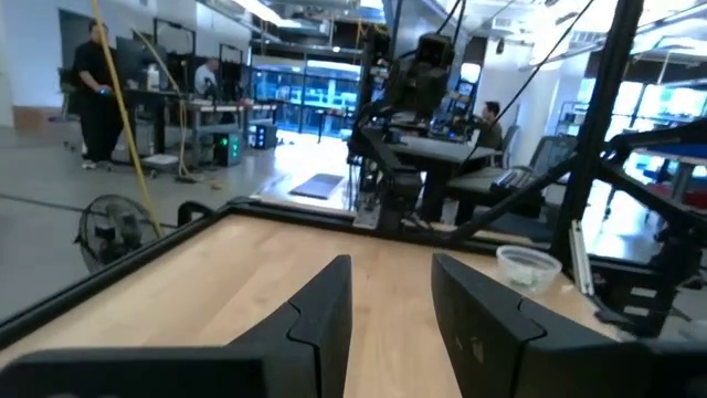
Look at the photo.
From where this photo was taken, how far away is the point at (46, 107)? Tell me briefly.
It's roughly 4.95 metres from the lens.
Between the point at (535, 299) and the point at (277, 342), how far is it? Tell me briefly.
Looks like 0.63 metres.
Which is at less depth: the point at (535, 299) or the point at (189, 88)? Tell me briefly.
The point at (535, 299) sits closer.
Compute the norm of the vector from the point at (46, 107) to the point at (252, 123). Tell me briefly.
I'd say 2.84 metres.
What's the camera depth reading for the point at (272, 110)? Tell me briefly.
Maybe 5.13 metres.
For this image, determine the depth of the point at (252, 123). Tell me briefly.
Close to 5.16 metres.
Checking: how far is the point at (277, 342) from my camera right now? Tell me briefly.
Roughly 0.06 metres from the viewpoint.
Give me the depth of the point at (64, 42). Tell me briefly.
5.01 metres from the camera.
